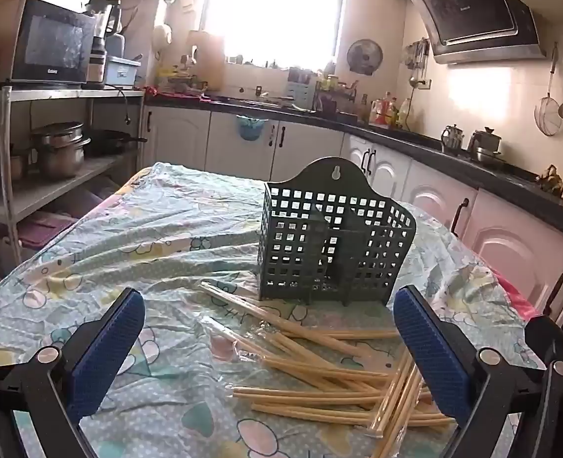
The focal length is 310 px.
how far away is the spot at 275,78 from the spot at 386,9
(Unit: metres) 1.16
Is the spot at 336,405 in excess of 0.09 meters from the lens? Yep.
Please give distance of the spot at 273,114 from the spot at 390,428. (Unit: metres) 1.73
